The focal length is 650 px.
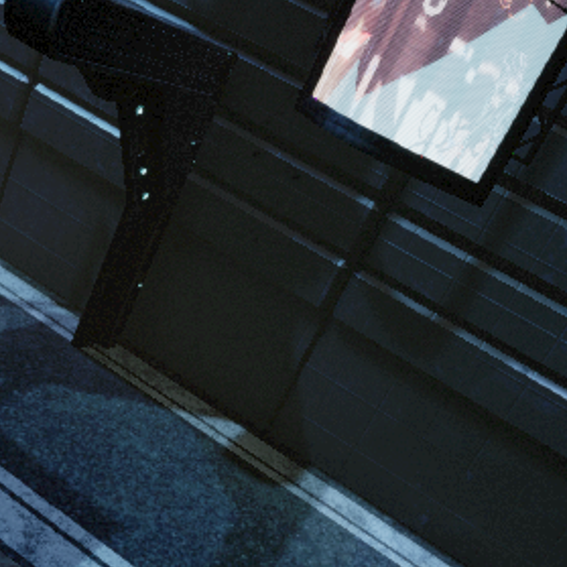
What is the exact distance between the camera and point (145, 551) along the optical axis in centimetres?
703

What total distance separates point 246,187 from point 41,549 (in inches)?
210

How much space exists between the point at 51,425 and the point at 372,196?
518 centimetres

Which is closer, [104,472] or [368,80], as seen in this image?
[104,472]

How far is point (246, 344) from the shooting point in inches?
396

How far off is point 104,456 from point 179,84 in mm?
4778

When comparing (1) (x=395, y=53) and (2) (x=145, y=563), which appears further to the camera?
(1) (x=395, y=53)

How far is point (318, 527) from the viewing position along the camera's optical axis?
343 inches

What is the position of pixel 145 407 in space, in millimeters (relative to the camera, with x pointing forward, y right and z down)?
(9460, -1994, 1810)

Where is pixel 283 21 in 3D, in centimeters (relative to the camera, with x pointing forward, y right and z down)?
(890, 1, -354)

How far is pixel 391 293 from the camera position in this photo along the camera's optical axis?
8937 mm

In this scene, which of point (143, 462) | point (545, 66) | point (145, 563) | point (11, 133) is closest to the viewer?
point (145, 563)

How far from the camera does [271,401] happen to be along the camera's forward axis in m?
10.0

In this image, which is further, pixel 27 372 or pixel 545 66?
pixel 27 372

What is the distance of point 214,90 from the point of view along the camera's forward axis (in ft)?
29.9

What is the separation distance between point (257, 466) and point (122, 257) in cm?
366

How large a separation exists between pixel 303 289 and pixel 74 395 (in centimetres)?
350

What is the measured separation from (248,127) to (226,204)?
1164 mm

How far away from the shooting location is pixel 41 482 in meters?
7.28

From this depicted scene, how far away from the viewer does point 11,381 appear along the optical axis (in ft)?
28.4

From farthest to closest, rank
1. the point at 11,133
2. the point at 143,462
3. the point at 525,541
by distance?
the point at 11,133 → the point at 525,541 → the point at 143,462

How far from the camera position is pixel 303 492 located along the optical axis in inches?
365

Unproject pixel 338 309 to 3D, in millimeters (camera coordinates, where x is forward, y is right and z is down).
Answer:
(9233, 791, 386)
